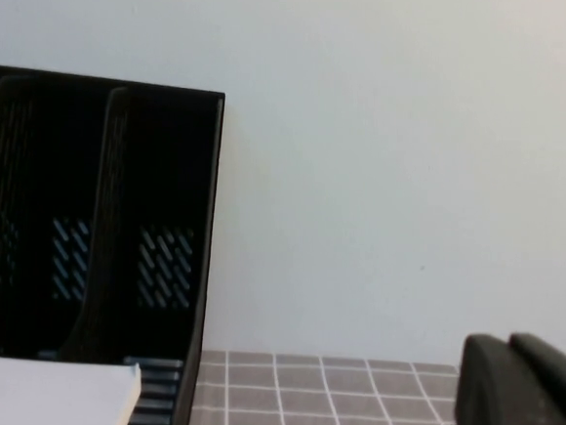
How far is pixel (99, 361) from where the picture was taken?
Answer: around 18.9 inches
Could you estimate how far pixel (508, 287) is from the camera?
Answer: around 24.3 inches
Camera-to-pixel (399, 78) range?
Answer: around 21.7 inches
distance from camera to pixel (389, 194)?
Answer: around 22.8 inches
